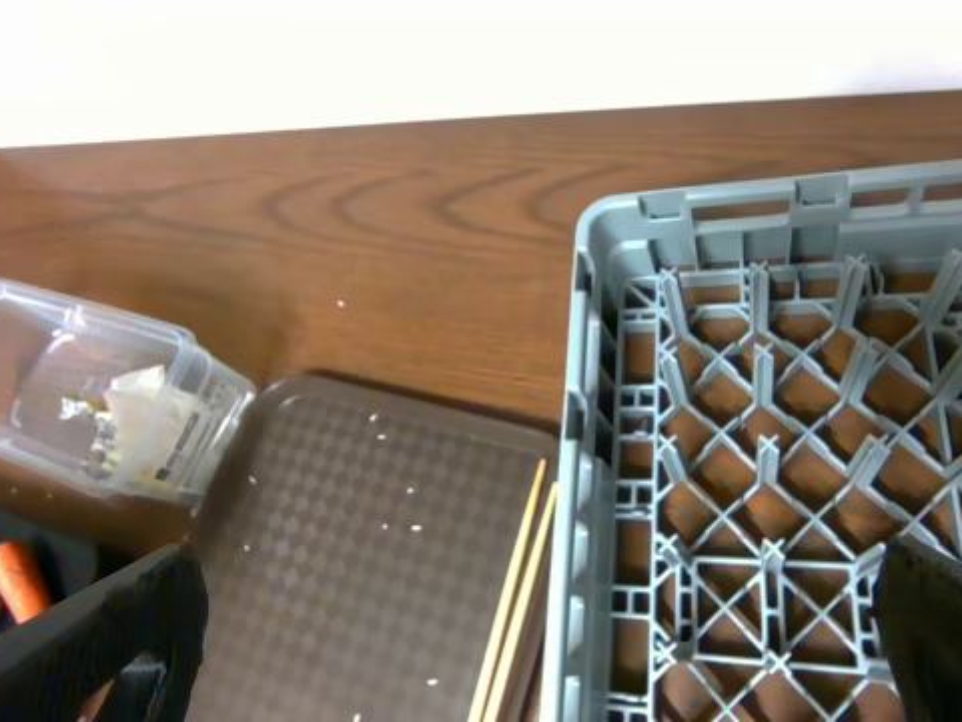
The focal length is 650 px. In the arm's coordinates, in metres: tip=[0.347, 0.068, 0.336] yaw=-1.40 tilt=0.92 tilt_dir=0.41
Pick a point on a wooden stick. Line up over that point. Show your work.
Wooden stick: pixel (540, 474)
Spot straight below the gripper: (710, 655)
Error right in the picture ≈ -0.107 m
Error up in the picture ≈ 0.118 m
Picture right, in the arm's axes = (cos(yaw), sin(yaw)) = (cos(-1.40), sin(-1.40)) = (0.170, -0.985)
Picture up, in the arm's axes = (-sin(yaw), cos(yaw)) = (0.985, 0.170)
Move = error right × picture right + error up × picture up = -0.107 × (0.170, -0.985) + 0.118 × (0.985, 0.170) = (0.098, 0.125) m
Target = tip + move = (0.347, 0.068) + (0.098, 0.125) = (0.445, 0.193) m
Length of the move = √(0.098² + 0.125²) = 0.159 m
Already lined up (within 0.02 m)? 0.159 ≥ 0.02, so no
